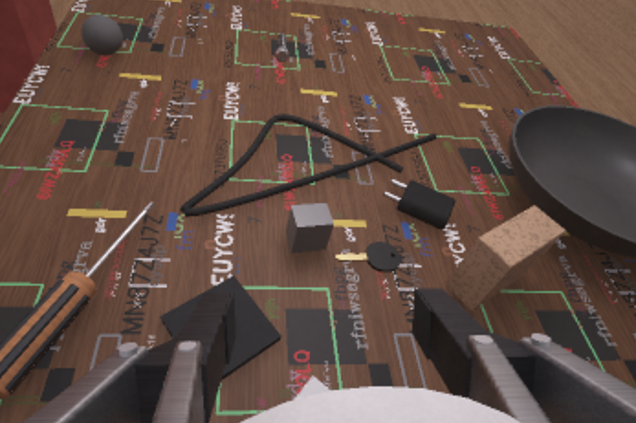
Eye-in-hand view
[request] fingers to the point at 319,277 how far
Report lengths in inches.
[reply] 6.4in
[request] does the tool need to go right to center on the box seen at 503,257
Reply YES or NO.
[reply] YES
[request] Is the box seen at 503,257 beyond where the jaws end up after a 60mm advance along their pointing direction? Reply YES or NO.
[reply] YES
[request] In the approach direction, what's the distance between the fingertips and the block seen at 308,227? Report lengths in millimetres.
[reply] 156mm
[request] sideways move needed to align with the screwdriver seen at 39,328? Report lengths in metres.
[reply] left by 0.153m
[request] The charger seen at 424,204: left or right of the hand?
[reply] right
